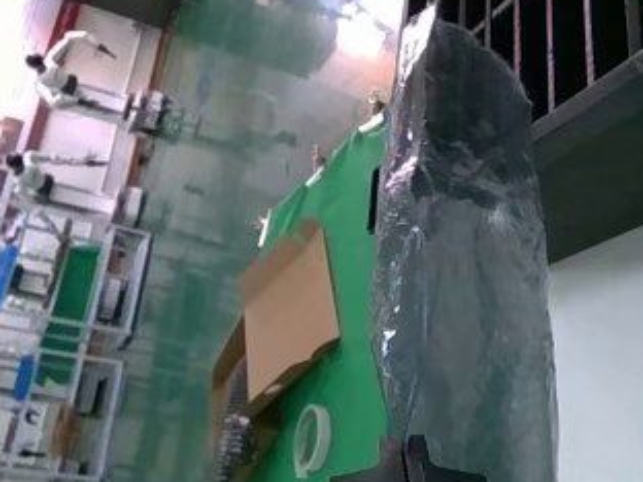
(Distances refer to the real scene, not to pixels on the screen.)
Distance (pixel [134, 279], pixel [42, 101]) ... 2.39 m
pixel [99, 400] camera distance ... 6.51 m
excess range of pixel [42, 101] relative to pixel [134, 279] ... 1.22 m
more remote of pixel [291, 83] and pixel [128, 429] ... pixel [128, 429]
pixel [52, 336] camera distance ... 6.28 m
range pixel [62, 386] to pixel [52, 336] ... 0.38 m
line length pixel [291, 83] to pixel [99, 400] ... 3.39 m
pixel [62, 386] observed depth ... 6.27 m
